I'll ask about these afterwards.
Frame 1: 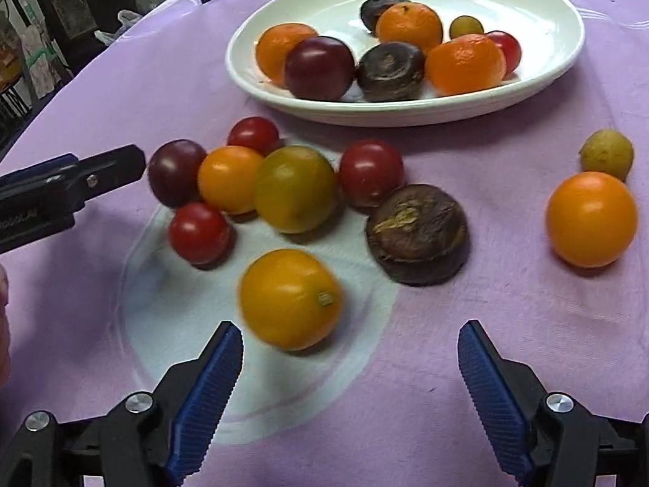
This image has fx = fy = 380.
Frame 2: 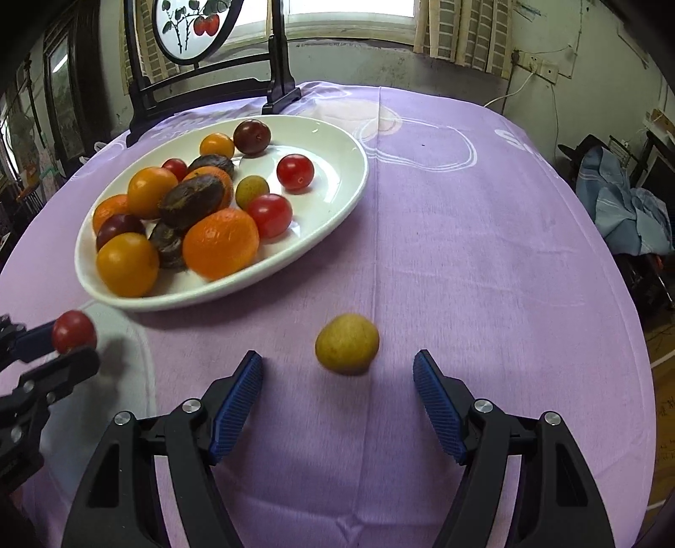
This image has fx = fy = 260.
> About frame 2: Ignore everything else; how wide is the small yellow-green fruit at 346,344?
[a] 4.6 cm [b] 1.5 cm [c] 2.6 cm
c
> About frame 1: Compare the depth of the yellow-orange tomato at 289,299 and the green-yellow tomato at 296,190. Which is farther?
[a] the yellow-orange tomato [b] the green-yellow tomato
b
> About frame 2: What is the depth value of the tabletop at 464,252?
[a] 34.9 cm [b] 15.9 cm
b
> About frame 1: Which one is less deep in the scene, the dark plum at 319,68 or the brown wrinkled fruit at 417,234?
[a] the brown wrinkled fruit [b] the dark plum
a
